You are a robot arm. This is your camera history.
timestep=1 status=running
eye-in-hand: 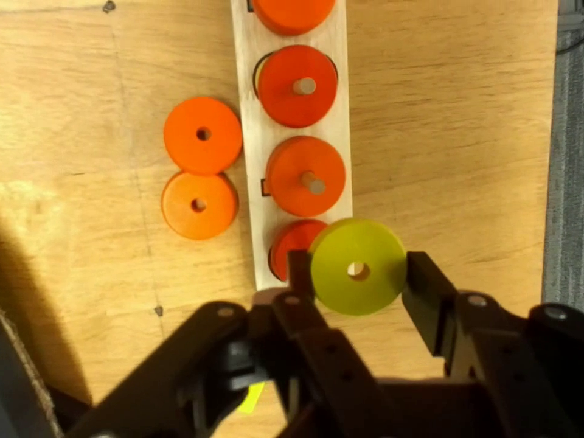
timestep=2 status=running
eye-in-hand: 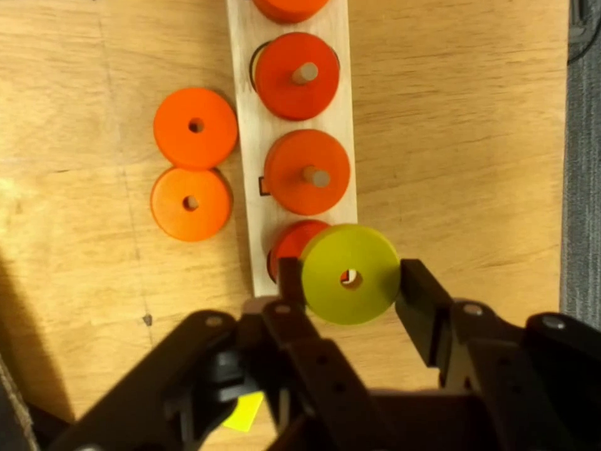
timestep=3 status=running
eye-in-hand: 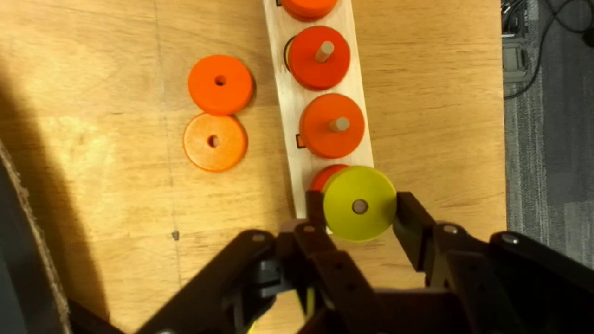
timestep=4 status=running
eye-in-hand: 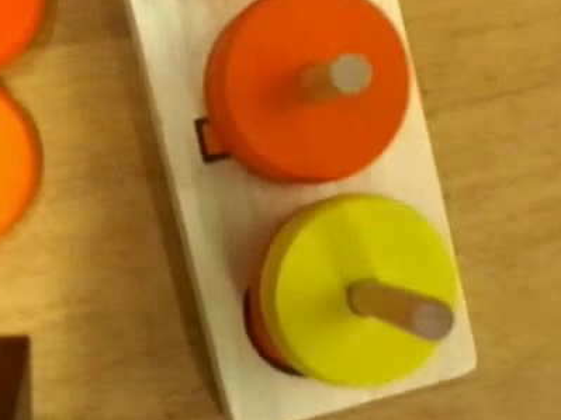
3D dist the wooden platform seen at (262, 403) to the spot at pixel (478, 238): 6.3 centimetres.
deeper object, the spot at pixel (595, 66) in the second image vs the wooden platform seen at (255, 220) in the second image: The spot at pixel (595, 66) in the second image.
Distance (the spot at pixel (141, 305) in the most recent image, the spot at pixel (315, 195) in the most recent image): 4.4 centimetres.
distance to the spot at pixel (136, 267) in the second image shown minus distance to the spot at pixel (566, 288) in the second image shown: -113.6 centimetres.
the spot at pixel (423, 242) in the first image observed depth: 26.0 centimetres.
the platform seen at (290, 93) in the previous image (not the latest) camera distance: 20.5 centimetres.
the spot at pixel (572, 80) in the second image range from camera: 124.5 centimetres.
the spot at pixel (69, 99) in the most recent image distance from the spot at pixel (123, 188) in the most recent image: 2.2 centimetres.
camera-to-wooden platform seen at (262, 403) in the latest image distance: 21.3 centimetres.
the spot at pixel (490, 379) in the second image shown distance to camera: 9.4 centimetres.
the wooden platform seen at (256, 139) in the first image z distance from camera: 21.9 centimetres.
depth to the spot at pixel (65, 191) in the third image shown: 20.6 centimetres.
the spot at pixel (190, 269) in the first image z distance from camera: 23.9 centimetres.
